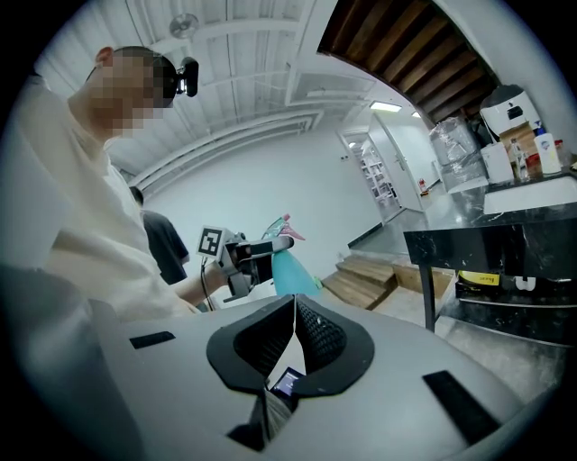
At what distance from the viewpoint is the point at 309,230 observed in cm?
208.5

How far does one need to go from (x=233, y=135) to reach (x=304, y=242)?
1.904m

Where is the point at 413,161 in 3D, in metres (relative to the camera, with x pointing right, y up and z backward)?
(3.232, 1.860, -2.785)

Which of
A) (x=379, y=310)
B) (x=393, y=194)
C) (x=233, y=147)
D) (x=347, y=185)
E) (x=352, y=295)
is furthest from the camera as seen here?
(x=393, y=194)

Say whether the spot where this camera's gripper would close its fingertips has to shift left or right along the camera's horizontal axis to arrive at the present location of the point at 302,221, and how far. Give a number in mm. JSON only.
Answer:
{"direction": "right", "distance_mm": 122}

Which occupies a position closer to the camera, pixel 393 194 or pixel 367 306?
pixel 367 306

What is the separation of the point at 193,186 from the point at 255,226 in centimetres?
120.1

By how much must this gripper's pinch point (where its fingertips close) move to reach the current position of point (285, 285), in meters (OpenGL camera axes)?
(-0.011, -0.054, -0.141)

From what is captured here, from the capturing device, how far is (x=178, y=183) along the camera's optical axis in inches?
68.37

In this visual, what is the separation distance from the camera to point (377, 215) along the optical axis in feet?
7.780

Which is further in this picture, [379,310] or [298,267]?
[379,310]

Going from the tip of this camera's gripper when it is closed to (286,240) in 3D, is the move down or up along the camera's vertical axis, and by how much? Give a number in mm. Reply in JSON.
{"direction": "up", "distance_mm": 32}

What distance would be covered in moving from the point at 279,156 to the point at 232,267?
222.7 cm

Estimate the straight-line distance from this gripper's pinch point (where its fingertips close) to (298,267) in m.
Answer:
0.156

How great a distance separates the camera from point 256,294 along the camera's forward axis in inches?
69.30

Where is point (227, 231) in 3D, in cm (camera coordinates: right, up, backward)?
(-12.9, -0.5, -24.5)

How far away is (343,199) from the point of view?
2.230 meters

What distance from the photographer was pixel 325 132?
7.408ft

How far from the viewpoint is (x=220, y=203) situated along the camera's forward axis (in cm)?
186.8

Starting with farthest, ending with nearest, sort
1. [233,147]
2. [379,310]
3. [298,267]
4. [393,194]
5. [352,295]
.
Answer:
[393,194]
[233,147]
[352,295]
[379,310]
[298,267]

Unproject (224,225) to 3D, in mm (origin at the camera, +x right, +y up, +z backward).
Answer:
(-1029, 58, -1868)

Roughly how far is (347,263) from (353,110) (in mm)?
2908

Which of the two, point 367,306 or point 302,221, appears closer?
point 367,306

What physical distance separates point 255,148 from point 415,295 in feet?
9.265

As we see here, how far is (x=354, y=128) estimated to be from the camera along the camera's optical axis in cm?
243.2

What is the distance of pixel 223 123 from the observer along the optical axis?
1.586 m

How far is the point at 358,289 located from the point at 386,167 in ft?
9.109
